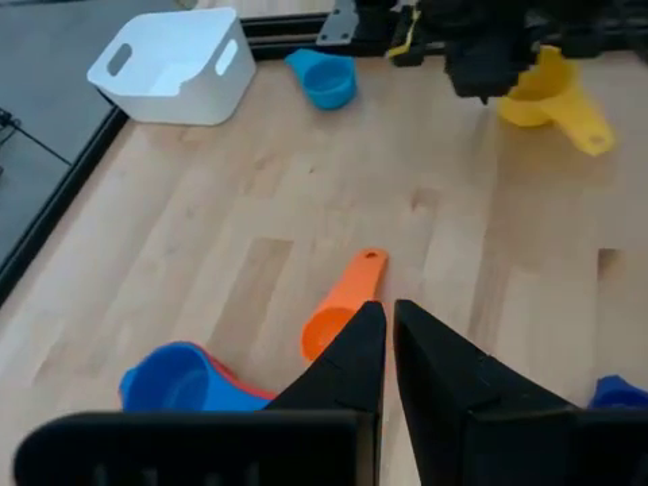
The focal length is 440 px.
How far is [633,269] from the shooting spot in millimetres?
337

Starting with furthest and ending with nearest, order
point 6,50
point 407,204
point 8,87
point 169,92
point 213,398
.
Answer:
point 6,50, point 8,87, point 169,92, point 407,204, point 213,398

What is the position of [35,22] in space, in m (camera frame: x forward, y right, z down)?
(3.139, -1.994, -1.531)

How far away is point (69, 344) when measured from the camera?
48.2cm

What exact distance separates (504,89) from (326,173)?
0.213m

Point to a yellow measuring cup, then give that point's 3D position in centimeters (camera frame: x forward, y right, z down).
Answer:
(542,100), at (40.1, 20.6, -13.5)

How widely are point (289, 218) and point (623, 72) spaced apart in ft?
1.258

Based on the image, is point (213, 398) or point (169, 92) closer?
point (213, 398)

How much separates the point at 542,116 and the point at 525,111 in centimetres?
1.6

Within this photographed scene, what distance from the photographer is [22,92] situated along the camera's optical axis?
2685 mm

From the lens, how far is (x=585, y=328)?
1.073 feet

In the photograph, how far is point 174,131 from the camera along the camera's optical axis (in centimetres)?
61.9

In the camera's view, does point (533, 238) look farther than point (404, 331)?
Yes

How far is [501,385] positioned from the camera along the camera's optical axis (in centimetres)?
6.2

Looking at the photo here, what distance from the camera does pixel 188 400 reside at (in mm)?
398

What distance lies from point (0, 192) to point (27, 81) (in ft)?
2.963

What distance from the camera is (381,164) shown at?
47.5cm

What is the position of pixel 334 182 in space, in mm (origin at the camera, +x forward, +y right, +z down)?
(483, 12, -66)
